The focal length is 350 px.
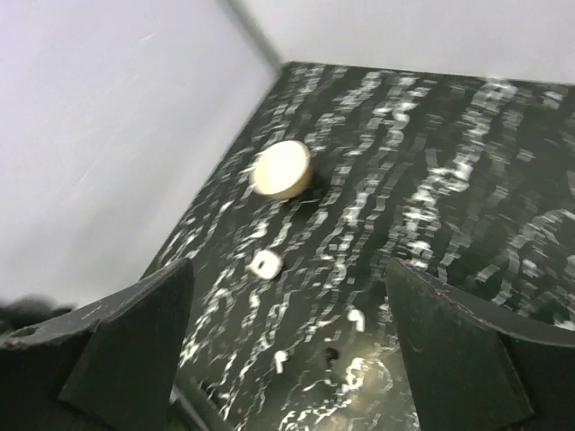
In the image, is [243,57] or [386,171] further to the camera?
[243,57]

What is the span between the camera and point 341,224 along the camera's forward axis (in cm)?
60.4

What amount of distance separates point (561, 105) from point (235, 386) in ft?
2.15

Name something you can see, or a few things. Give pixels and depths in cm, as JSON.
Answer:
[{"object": "cream case", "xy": [282, 170], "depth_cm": 66.8}]

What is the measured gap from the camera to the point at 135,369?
95 millimetres

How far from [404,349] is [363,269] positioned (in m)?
0.43

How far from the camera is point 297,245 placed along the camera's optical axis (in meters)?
0.63

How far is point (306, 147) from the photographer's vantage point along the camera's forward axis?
2.390 feet

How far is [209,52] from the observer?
78.7 centimetres

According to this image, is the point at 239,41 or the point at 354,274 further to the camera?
the point at 239,41

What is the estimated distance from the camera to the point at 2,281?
66.1 cm

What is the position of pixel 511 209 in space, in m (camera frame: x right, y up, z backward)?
(0.303, 0.013, -0.479)

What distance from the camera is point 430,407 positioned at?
10.1 centimetres

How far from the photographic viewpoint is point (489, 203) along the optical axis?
0.50 m

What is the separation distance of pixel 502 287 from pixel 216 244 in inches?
20.34

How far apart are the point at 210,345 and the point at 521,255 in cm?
50.9

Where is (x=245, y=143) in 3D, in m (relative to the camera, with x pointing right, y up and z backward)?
(-0.108, 0.181, -0.836)

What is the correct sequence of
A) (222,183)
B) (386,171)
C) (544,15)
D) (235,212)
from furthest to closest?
(222,183) > (235,212) > (386,171) > (544,15)
